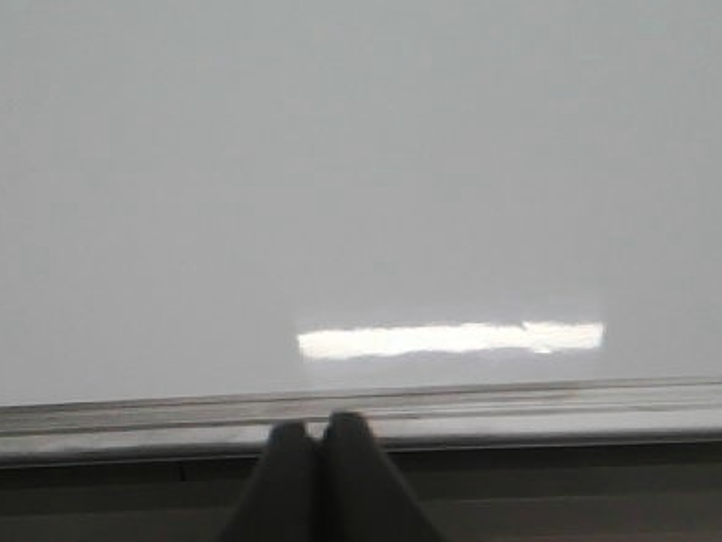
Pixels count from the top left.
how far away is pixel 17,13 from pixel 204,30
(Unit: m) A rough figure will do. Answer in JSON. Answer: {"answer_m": 0.07}
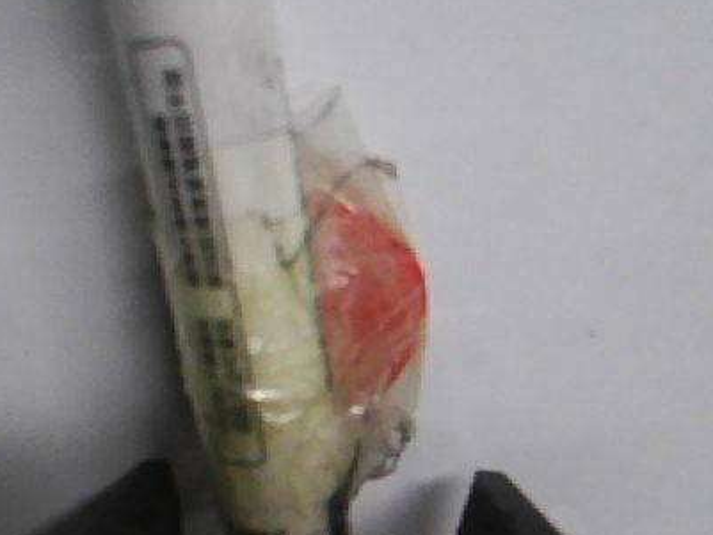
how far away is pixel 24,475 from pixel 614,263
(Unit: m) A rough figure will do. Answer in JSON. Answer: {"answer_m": 0.08}
